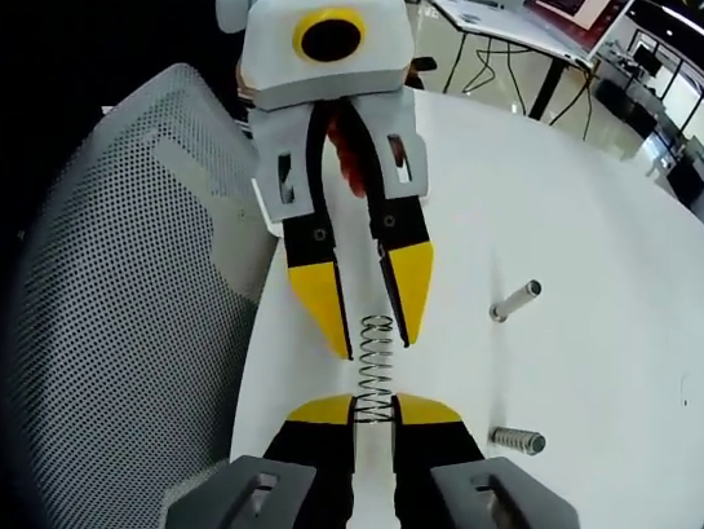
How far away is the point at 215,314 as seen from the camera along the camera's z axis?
20.4 cm

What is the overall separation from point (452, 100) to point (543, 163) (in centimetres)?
17.7

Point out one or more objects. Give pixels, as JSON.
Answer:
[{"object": "spring", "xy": [377, 366]}]

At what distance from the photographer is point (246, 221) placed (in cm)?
23.8

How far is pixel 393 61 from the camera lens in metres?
0.095

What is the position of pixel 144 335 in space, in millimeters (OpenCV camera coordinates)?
(-144, 46, 143)

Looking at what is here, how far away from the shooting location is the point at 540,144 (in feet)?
1.062

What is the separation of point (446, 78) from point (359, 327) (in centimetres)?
115.0

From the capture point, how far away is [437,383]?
0.591 feet

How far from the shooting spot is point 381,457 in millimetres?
156

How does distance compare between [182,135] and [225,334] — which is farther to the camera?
[225,334]

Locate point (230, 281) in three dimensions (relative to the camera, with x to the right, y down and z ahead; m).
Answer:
(-0.106, 0.014, 0.221)

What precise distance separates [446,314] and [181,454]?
0.801 feet

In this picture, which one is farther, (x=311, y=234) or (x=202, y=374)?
(x=202, y=374)

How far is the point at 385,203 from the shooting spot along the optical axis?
0.397 feet

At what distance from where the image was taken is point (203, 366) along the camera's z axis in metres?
0.187

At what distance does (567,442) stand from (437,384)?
14.5 centimetres

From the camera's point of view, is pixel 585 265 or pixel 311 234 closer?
pixel 311 234
